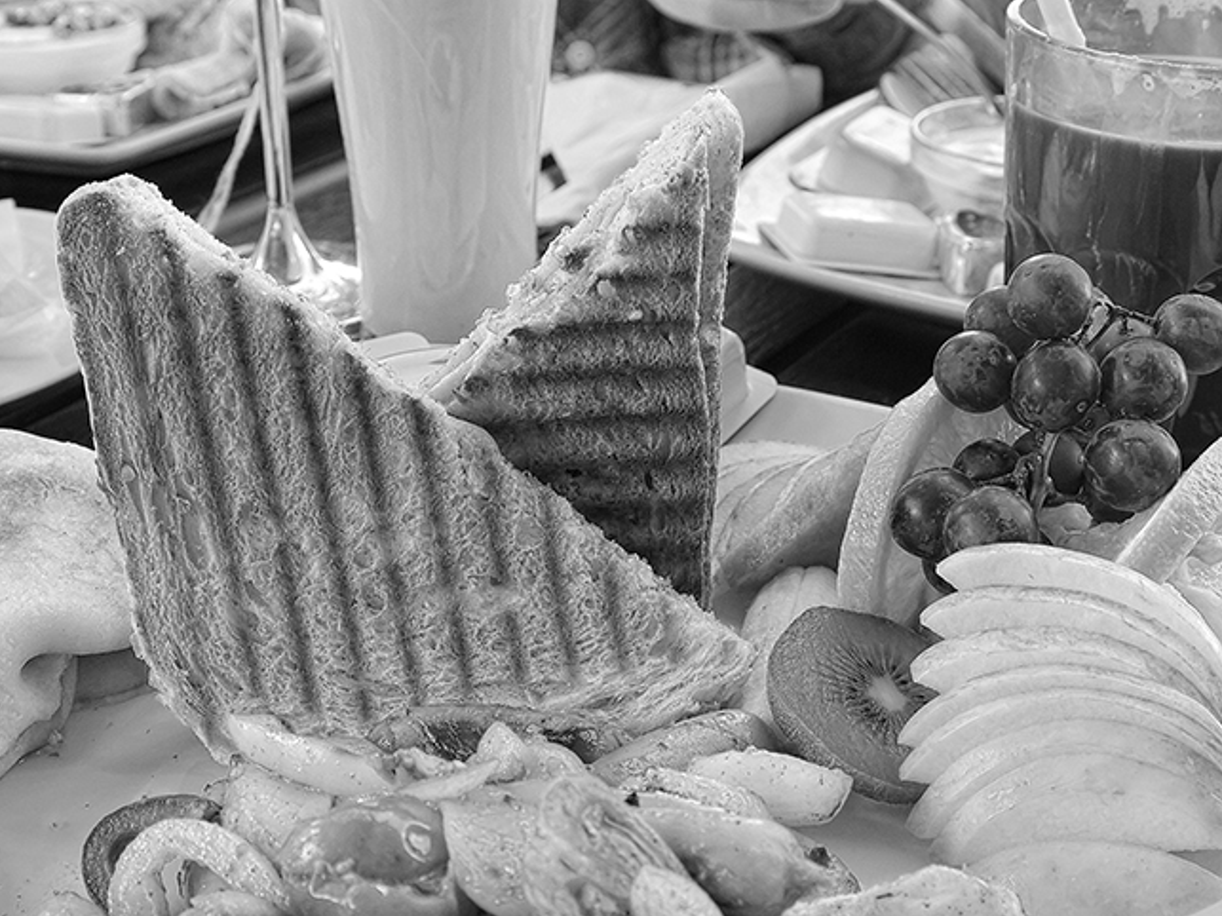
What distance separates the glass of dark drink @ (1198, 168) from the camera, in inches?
19.6 inches.
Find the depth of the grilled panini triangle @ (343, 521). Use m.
0.459 metres.
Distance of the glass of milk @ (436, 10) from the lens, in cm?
58.5 centimetres.
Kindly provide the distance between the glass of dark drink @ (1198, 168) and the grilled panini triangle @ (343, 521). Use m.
0.192 metres.
